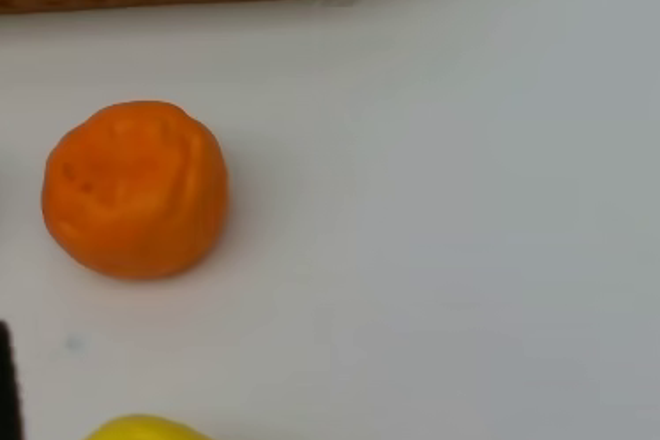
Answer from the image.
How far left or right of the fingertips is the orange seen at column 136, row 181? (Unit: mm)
left: 112
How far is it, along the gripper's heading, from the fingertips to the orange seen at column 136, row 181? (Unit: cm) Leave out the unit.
28.3
